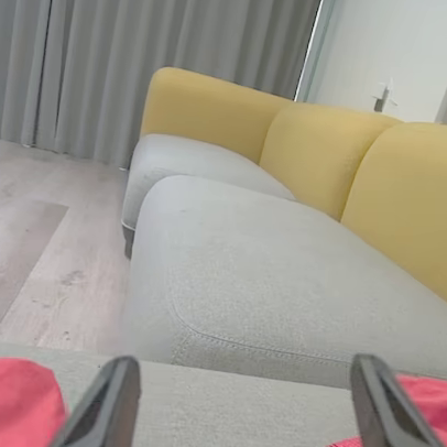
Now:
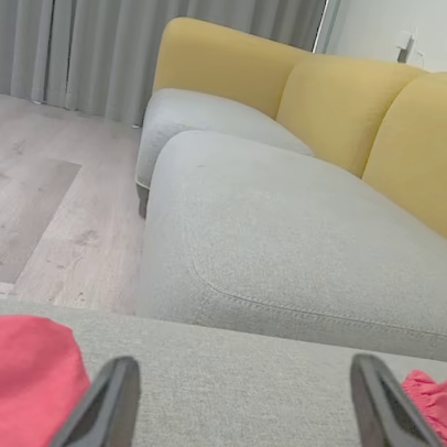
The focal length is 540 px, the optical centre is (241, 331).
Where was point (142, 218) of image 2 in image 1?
[127, 259]
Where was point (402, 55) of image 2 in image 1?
[378, 105]
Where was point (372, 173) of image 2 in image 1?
[350, 217]
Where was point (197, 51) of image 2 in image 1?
[183, 99]
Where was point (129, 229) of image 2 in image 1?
[114, 269]
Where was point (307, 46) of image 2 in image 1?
[289, 95]
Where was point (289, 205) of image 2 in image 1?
[266, 249]
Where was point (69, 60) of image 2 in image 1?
[59, 105]
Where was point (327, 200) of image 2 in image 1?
[304, 244]
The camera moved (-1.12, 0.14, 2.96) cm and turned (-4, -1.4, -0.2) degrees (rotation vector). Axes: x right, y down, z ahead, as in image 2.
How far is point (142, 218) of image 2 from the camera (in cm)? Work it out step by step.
Match in image 1: (127, 259)
Lens distortion: small
Corrected for the turn = (127, 259) rotated by (4, 1.4, 0.2) degrees = (140, 220)
Disparity in x = 140 − 142 = -2 px, too small to triangulate
Depth ≈ 178.3 cm
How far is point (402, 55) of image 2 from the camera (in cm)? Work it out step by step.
Match in image 1: (378, 105)
Lens distortion: small
Corrected for the turn = (378, 105) rotated by (4, 1.4, 0.2) degrees = (398, 58)
Disparity in x = 398 − 402 = -4 px, too small to triangulate
Depth ≈ 218.8 cm
